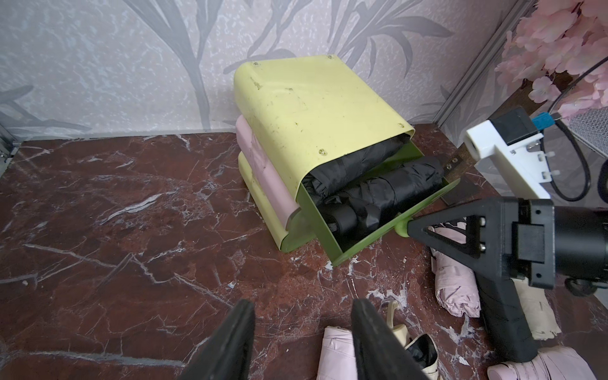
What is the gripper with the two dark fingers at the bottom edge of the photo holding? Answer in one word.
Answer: Nothing
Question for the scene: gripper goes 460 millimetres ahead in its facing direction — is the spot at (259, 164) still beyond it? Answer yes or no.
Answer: No.
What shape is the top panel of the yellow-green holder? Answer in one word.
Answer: Rectangular
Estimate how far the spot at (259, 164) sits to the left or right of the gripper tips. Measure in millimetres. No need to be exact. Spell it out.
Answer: Sixty-five millimetres left.
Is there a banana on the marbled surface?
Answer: No, there isn't.
